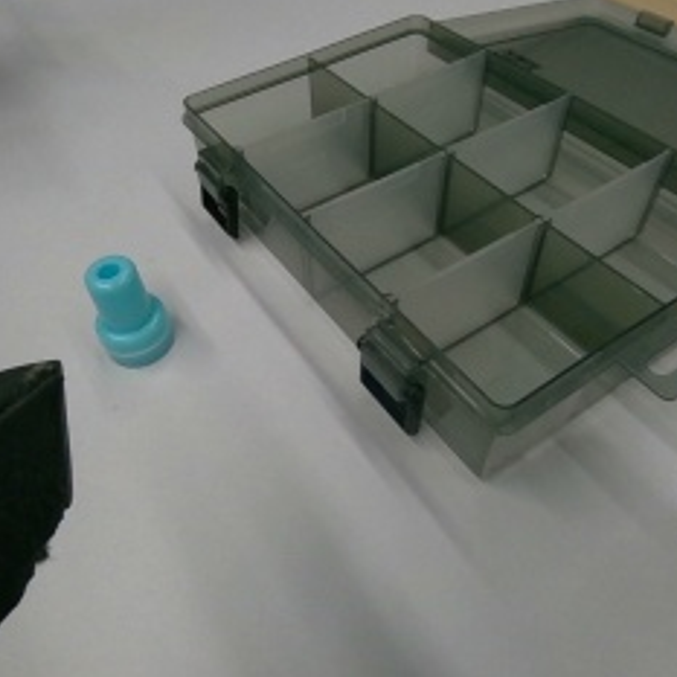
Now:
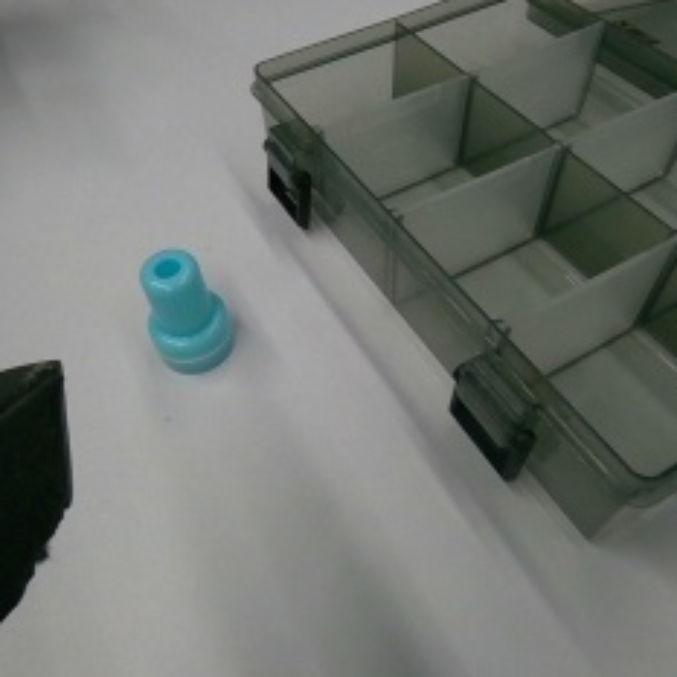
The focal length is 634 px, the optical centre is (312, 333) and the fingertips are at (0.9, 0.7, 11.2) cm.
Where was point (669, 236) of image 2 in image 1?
[532, 220]
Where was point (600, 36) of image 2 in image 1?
[483, 62]
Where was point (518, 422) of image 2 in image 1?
[407, 376]
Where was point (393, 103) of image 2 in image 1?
[305, 124]
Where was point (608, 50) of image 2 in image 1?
[493, 75]
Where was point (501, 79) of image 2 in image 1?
[399, 101]
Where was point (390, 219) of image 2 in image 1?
[300, 220]
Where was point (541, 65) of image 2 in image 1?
[435, 88]
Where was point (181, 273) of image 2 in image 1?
[121, 274]
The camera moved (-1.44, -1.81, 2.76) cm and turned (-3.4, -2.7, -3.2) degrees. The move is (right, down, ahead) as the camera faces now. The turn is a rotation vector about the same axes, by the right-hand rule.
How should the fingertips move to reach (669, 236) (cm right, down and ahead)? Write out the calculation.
Match in image 1: (532, 220)
Lens distortion: small
Without the rotation = (532, 220) rotated by (3.4, 2.7, 3.2) degrees = (576, 192)
Parallax in x = 576 - 669 = -93 px
Pixels from centre = 576 - 312 = 264 px
Depth = (focal length × move right - pixels from centre × move ahead) / parallax = (634 × (-1.44) - 264 × 2.76) / (-93) = (-912.96 - 728.64) / (-93) = -1641.6 / (-93) = 17.7 cm
Right of the camera = (x - centre x) × depth / focal length = (669 - 312) × 17.7 / 634 = 10.0 cm
Down from the camera = (y - centre y) × depth / focal length = (236 - 333) × 17.7 / 634 = -2.7 cm
Offset = (right, down, depth) - fingertips = (10.0, -2.7, 17.7) - (0.9, 0.7, 11.2) = (9.1, -3.4, 6.5) cm
If I closed now, would that point be between the fingertips? no
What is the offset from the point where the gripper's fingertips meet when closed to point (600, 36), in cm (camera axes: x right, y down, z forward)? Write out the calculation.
Match in image 1: (483, 62)
Lens distortion: small
Without the rotation = (483, 62) rotated by (3.4, 2.7, 3.2) degrees = (537, 23)
Parallax in x = 537 - 600 = -63 px
Pixels from centre = 537 - 312 = 225 px
Depth = (focal length × move right - pixels from centre × move ahead) / parallax = (634 × (-1.44) - 225 × 2.76) / (-63) = (-912.96 - 621) / (-63) = -1533.96 / (-63) = 24.3 cm
Right of the camera = (x - centre x) × depth / focal length = (600 - 312) × 24.3 / 634 = 11.0 cm
Down from the camera = (y - centre y) × depth / focal length = (36 - 333) × 24.3 / 634 = -11.4 cm
Offset = (right, down, depth) - fingertips = (11.0, -11.4, 24.3) - (0.9, 0.7, 11.2) = (10.1, -12.1, 13.1) cm
If I closed now, would that point be between the fingertips? no
